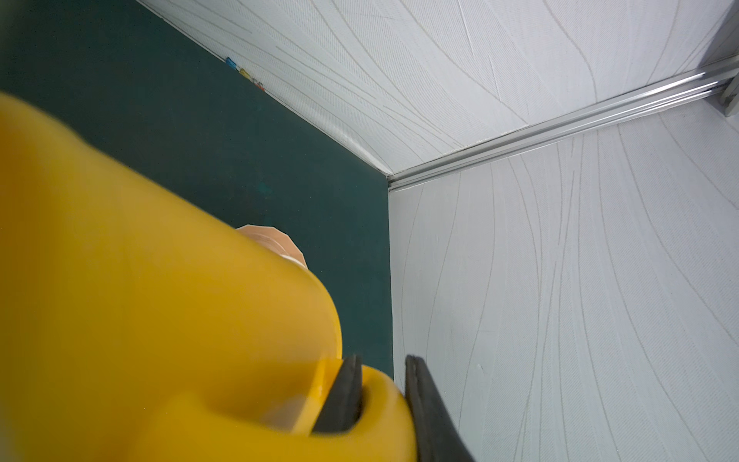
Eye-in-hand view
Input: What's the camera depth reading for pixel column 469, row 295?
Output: Looks like 20.3 inches.
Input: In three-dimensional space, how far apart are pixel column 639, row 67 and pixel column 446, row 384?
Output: Looks like 22.4 inches.
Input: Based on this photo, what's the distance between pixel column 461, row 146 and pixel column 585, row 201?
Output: 9.2 inches
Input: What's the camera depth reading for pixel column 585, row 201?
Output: The depth is 17.3 inches.
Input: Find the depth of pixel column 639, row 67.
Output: The camera is 14.3 inches from pixel column 639, row 67.
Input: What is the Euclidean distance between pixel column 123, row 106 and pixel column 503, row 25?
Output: Around 16.2 inches, point to point.
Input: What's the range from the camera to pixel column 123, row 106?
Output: About 9.4 inches.
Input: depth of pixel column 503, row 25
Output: Roughly 12.2 inches.
